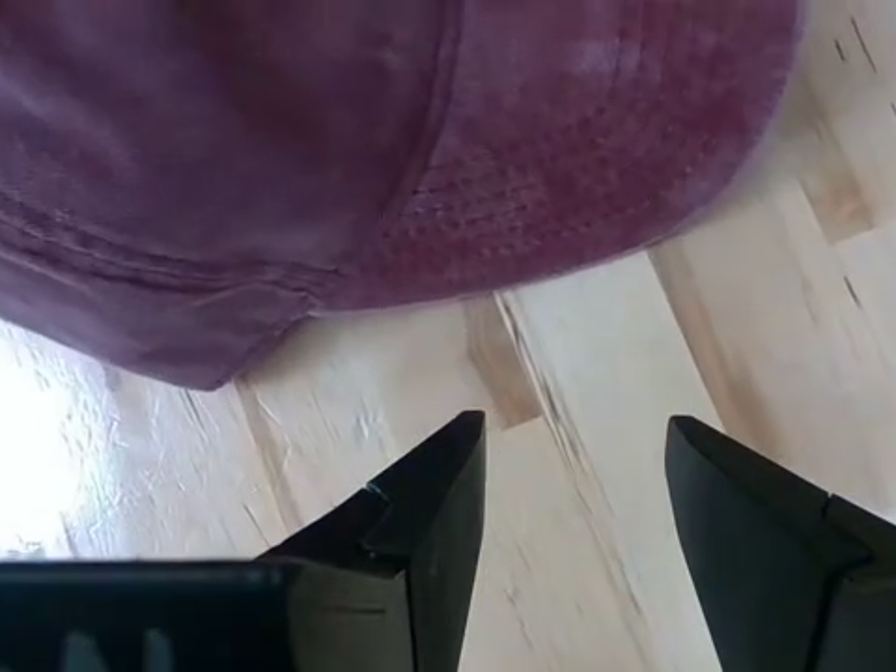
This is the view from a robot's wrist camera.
[INFO] move to the brim @ (618, 92) in tool frame: 12 mm to the right, then 63 mm up, then 77 mm forward
